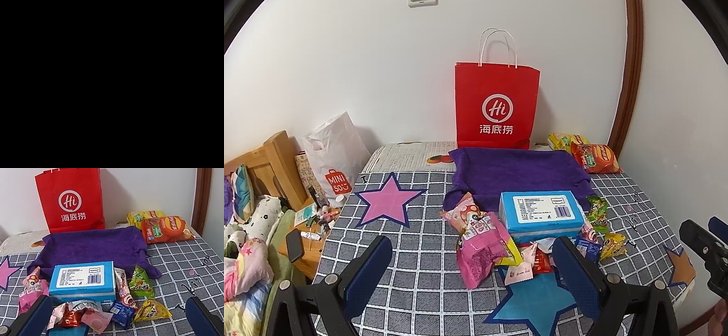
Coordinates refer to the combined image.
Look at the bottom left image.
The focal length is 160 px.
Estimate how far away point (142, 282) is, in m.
0.365
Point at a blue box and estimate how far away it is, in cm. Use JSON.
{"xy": [84, 280], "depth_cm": 35.6}
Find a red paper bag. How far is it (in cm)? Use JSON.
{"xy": [70, 199], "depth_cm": 52.5}
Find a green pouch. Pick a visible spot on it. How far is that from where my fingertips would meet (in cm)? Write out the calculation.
Where the fingertips would meet: at (120, 295), depth ≈ 12.9 cm
Green pouch: at (140, 285), depth ≈ 36.6 cm
Ahead = object depth - fingertip depth = 36.6 - 12.9 = 23.7 cm
Right of the fingertips ≈ 5.0 cm
Down from the fingertips ≈ 4.3 cm
Total distance = √(ahead² + right² + down²) = √(23.7² + 5.0² + 4.3²) = 24.6 cm
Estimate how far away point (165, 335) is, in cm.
28.7
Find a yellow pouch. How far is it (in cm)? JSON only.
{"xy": [152, 311], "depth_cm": 30.1}
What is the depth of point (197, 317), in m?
0.087
